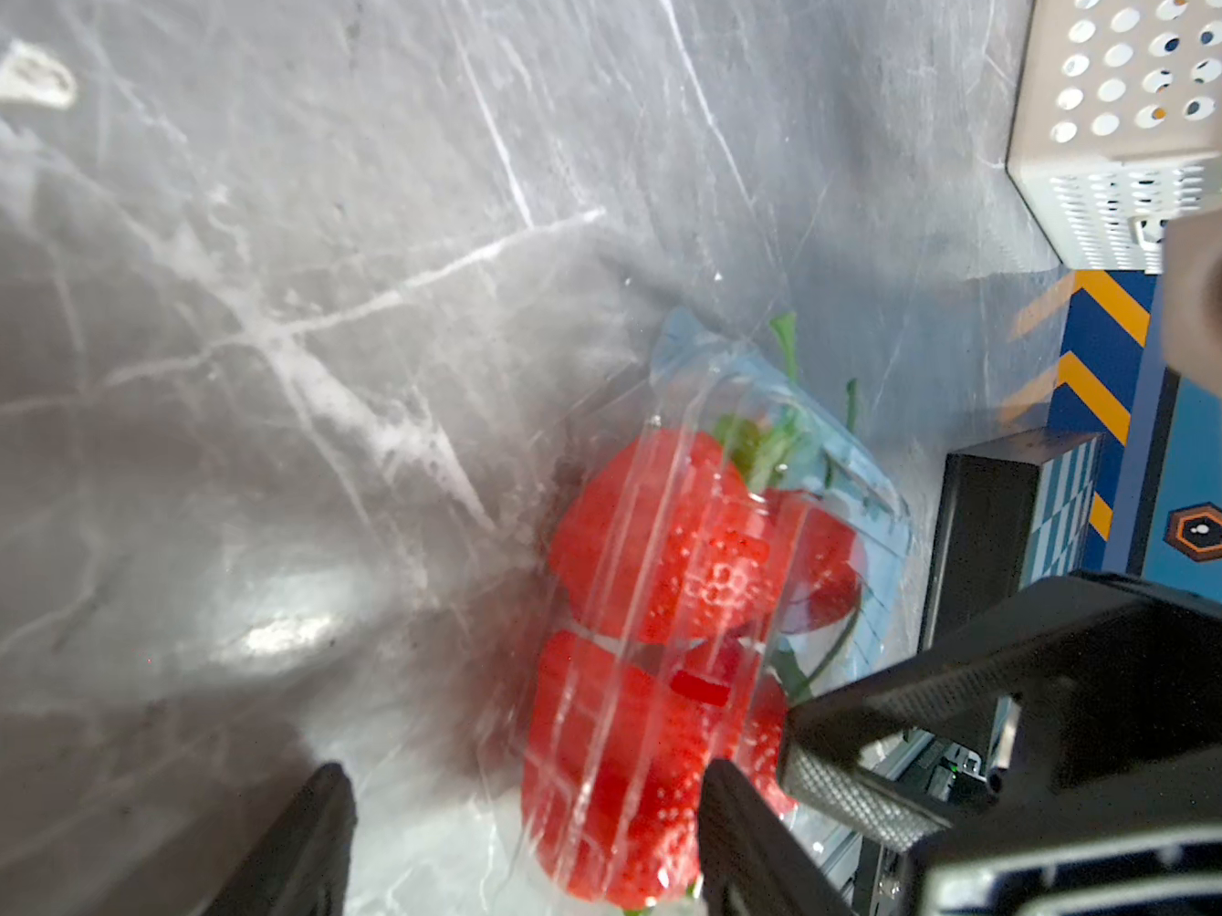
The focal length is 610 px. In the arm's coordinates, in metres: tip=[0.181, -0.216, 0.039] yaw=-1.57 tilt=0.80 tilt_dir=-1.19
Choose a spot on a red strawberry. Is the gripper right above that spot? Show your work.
Red strawberry: pixel (708, 580)
Spot straight below the gripper: (438, 721)
Error right in the image ≈ 0.042 m
Error up in the image ≈ 0.022 m
Image right, in the arm's axes = (cos(yaw), sin(yaw)) = (cos(-1.57), sin(-1.57)) = (0.001, -1.000)
Image up, in the arm's axes = (-sin(yaw), cos(yaw)) = (1.000, 0.001)
Move = error right × image right + error up × image up = 0.042 × (0.001, -1.000) + 0.022 × (1.000, 0.001) = (0.022, -0.042) m
Goal = tip + move = (0.181, -0.216) + (0.022, -0.042) = (0.203, -0.258) m
Distance to move = √(0.022² + (-0.042)²) = 0.047 m
Lined up (within 0.02 m)? 0.047 ≥ 0.02, so no
